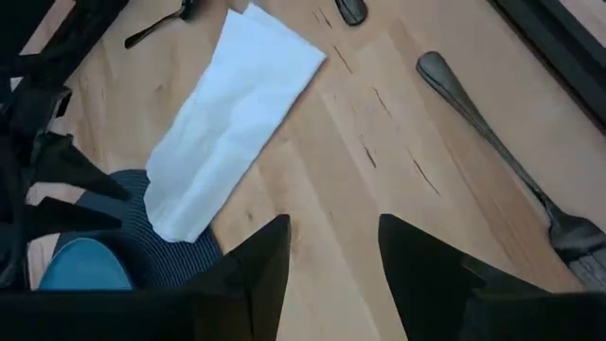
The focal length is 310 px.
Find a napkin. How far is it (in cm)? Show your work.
Pixel: (259, 72)
Edge pixels: (148, 219), (283, 25)
Span in the image = √((283 - 148)² + (219 - 25)²) = 236 px
Physical span ≈ 24.3 cm
Distance from the camera = focal length × physical span / span in the image = 310 × 24.3 / 236 = 31.9 cm
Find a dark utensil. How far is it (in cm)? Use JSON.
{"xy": [578, 238], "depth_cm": 17.6}
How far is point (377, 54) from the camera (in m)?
0.253
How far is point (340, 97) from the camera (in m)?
0.265
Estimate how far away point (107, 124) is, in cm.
44.2
